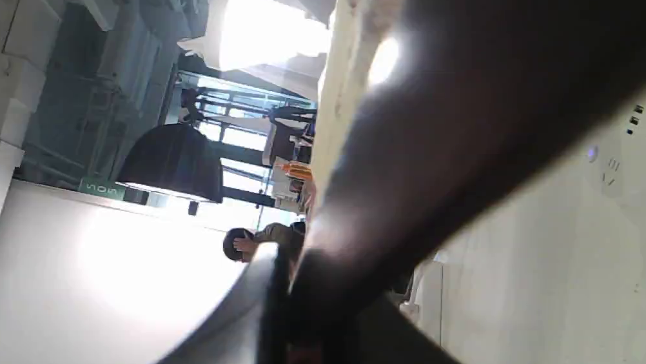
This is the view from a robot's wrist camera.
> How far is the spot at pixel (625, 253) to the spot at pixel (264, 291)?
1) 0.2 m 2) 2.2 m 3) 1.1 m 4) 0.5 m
4) 0.5 m
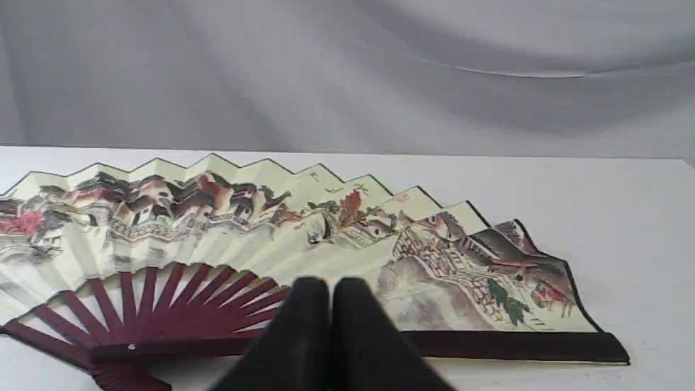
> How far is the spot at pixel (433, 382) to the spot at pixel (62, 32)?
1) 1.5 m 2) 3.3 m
1) 1.5 m
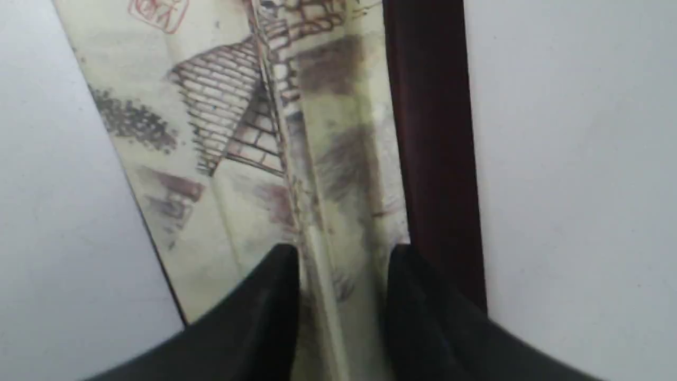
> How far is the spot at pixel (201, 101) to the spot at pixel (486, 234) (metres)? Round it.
0.1 m
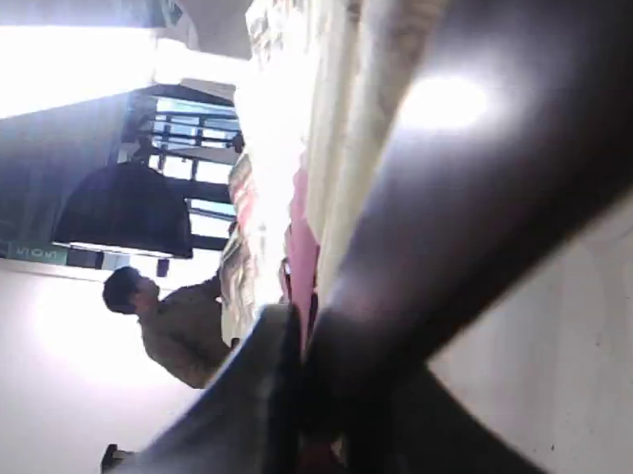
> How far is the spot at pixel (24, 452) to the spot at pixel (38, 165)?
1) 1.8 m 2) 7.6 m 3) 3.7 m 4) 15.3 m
1) 1.8 m
